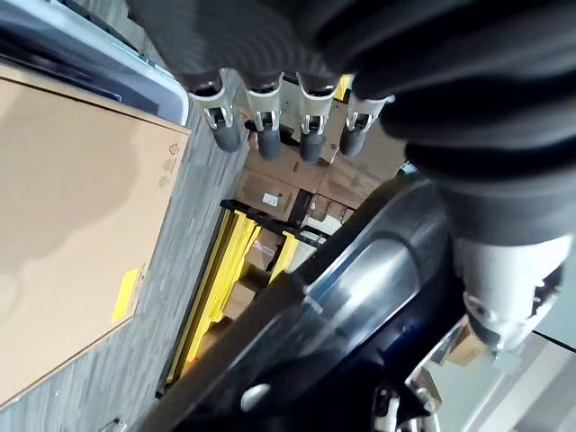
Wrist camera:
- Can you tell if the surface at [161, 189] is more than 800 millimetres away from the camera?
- No
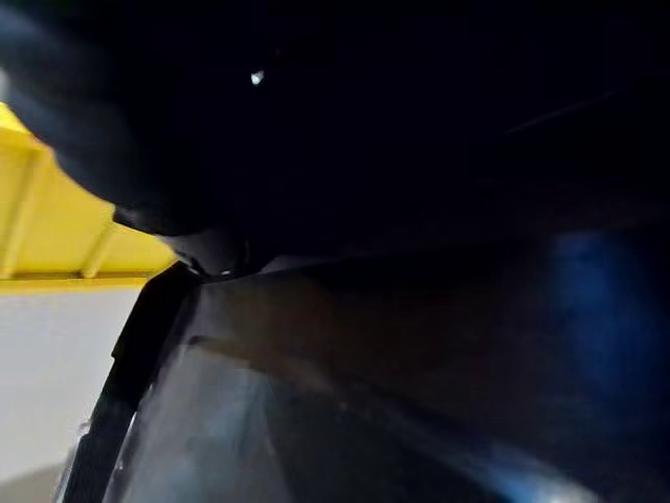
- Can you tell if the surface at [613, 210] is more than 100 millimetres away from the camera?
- No
